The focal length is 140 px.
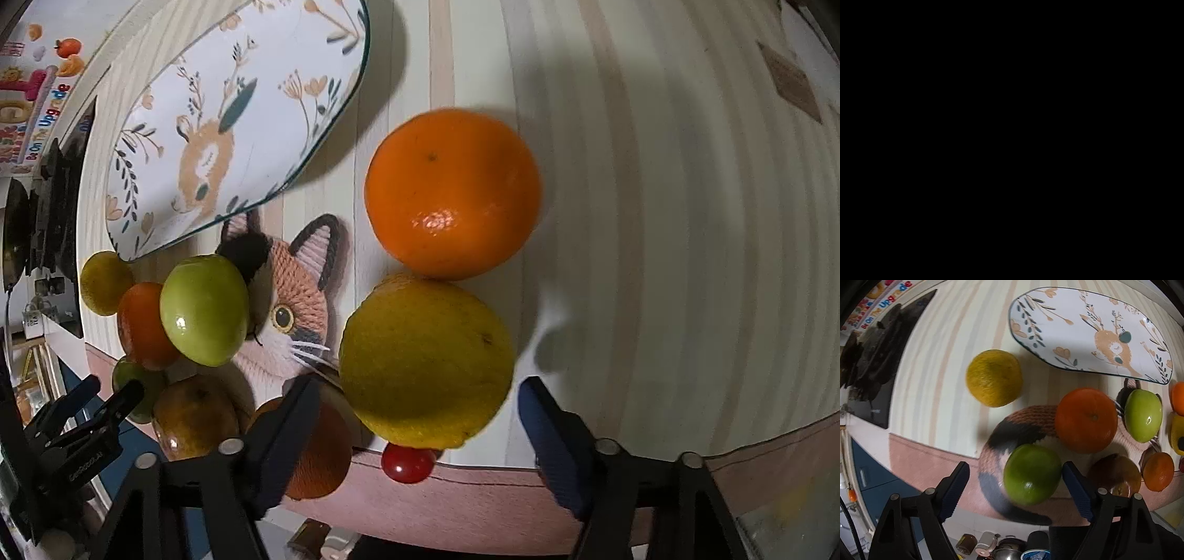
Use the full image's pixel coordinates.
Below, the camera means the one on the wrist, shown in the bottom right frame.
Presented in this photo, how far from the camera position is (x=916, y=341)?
0.203m

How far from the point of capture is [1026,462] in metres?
0.109

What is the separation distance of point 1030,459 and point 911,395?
0.729 ft

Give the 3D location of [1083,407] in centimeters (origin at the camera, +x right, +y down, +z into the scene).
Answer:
(5.9, -1.1, 10.3)

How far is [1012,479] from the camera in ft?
0.358

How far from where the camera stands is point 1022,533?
35.81 inches

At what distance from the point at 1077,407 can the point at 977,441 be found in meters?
0.121

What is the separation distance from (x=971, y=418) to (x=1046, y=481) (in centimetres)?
11.6

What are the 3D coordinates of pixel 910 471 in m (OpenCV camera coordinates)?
(-0.188, 0.093, 0.189)

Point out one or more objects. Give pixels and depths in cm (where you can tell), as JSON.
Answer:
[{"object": "cat-shaped mat", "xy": [1021, 422], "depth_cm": 15.9}, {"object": "yellow citrus", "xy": [994, 377], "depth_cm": 11.1}, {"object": "small orange", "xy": [1158, 475]}, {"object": "brown fruit", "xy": [1116, 477], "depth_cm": 9.1}, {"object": "empty oval deer-print plate", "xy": [1088, 330], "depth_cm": 14.1}, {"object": "black stove", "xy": [879, 362]}]

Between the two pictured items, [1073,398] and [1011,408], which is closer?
[1073,398]

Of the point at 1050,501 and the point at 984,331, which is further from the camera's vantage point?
the point at 984,331

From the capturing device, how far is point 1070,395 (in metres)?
0.115

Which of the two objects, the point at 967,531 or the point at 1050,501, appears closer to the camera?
the point at 1050,501

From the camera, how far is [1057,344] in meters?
0.147

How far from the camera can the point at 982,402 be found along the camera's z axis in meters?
0.127

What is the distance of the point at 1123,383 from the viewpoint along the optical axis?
0.137 meters

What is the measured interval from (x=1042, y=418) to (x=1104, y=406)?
0.072m
